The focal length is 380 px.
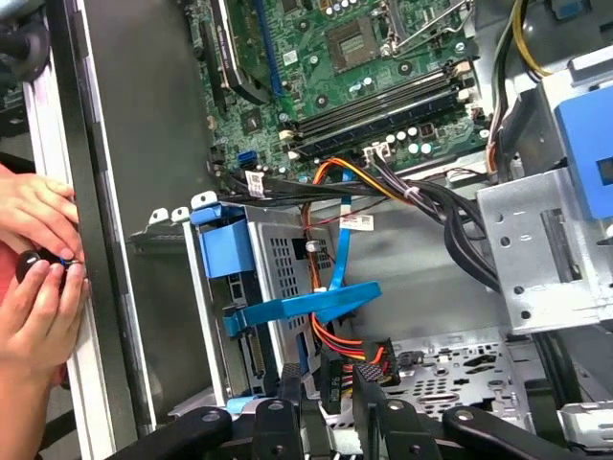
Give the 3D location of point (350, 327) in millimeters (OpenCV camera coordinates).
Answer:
(41, 83, 342)

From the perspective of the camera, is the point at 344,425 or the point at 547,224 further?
the point at 344,425

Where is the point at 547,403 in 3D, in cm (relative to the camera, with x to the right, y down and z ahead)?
(9.2, 6.4, 14.3)

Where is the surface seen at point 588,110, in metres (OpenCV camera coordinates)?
(0.104, -0.046, 0.137)

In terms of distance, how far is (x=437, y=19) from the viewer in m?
0.284

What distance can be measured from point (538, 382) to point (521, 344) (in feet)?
0.480

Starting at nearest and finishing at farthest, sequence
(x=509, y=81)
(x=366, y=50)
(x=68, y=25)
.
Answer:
(x=68, y=25) → (x=509, y=81) → (x=366, y=50)

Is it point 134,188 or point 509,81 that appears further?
point 509,81

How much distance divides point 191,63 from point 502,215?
34.8cm

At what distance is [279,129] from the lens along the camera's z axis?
0.340 m

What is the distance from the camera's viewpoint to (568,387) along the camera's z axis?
156mm

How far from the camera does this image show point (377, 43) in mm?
322

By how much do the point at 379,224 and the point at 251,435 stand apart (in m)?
0.257

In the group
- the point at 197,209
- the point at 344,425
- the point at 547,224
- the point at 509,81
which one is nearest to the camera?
the point at 547,224

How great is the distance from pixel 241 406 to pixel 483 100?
276mm

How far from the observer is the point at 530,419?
14.7cm

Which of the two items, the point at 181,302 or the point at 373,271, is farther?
the point at 373,271

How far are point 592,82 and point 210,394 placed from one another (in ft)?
0.870

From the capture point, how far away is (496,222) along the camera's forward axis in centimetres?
15.5

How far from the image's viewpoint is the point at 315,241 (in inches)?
11.28

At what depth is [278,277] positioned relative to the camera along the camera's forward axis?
233 millimetres

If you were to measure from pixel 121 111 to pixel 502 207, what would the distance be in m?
0.245

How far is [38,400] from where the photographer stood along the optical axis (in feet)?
1.645
